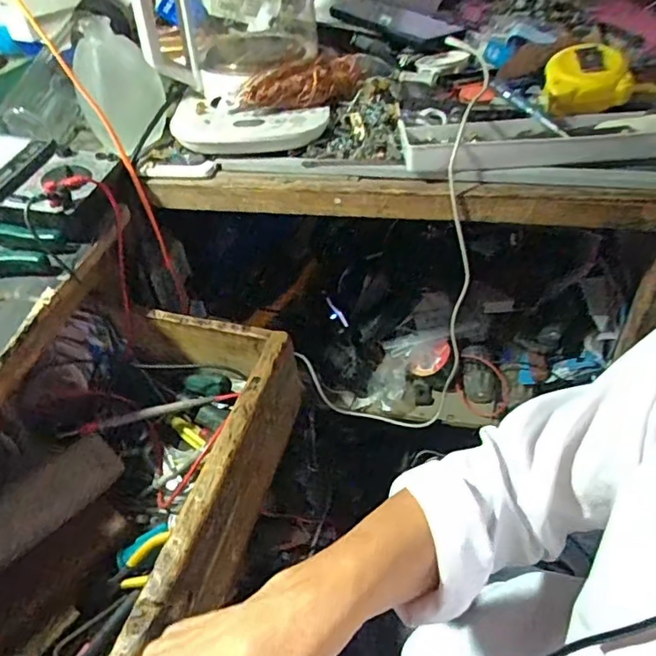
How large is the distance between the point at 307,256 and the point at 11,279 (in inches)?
19.81

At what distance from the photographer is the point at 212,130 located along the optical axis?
23.23 inches

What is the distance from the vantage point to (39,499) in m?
0.512

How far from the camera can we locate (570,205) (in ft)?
1.728

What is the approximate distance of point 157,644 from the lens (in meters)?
0.321

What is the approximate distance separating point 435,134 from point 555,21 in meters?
0.298

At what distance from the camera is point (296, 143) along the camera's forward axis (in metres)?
0.589

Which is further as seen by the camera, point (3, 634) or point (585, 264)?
point (585, 264)

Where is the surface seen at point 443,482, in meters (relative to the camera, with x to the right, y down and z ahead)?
(0.082, 0.109, 0.403)

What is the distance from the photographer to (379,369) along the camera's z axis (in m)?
0.864

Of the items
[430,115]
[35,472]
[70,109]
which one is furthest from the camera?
[70,109]

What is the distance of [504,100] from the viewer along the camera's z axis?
579 millimetres

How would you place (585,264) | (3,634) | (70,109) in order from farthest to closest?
(585,264) → (70,109) → (3,634)

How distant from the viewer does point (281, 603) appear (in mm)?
319

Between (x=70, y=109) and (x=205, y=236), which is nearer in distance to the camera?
(x=70, y=109)

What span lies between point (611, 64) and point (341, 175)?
0.282 meters

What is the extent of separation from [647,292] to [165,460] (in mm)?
509

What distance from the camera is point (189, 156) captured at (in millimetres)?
605

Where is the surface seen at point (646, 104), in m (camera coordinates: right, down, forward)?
(0.304, -0.213, 0.545)

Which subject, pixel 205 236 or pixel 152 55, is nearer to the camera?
pixel 152 55

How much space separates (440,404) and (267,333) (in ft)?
1.227

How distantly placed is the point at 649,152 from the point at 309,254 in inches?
20.82

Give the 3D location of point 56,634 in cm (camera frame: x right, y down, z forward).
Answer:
(-21.8, 24.6, 45.9)
